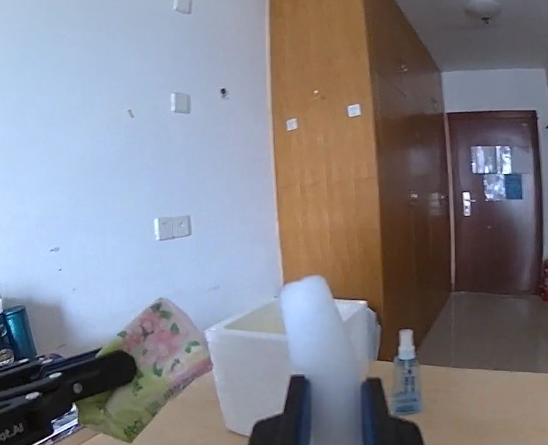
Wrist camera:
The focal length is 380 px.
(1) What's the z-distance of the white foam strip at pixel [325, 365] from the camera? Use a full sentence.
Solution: The white foam strip at pixel [325, 365] is at a depth of 0.12 metres.
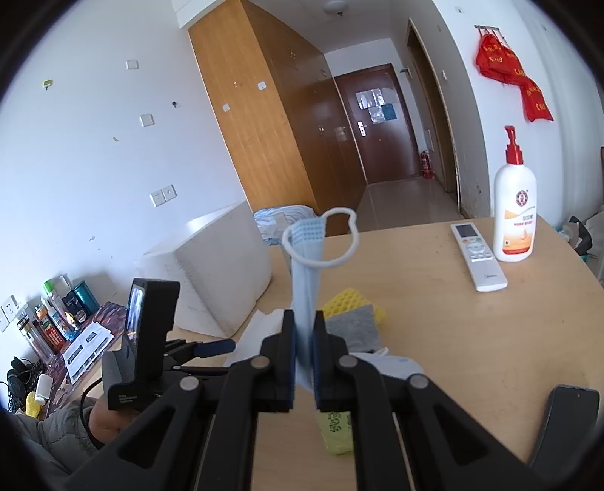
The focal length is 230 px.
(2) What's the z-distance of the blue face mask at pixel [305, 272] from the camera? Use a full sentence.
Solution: The blue face mask at pixel [305, 272] is at a depth of 0.11 metres.
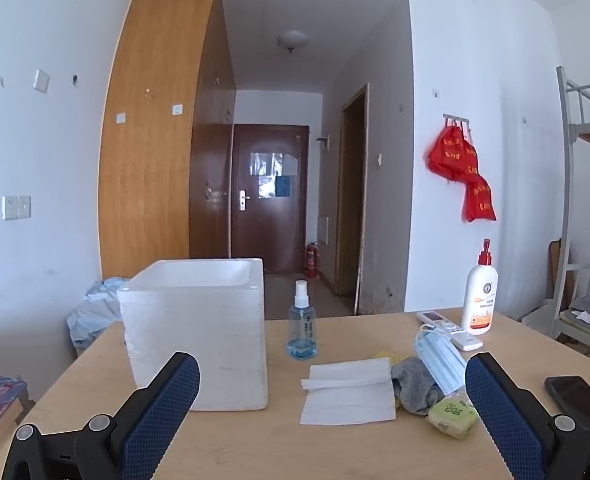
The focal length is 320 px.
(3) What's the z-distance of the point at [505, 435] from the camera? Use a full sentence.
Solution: The point at [505, 435] is at a depth of 0.06 metres.
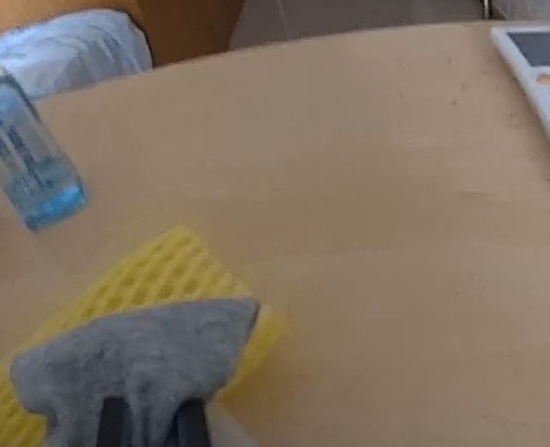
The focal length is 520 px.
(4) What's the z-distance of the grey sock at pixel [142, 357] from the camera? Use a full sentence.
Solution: The grey sock at pixel [142, 357] is at a depth of 0.13 metres.
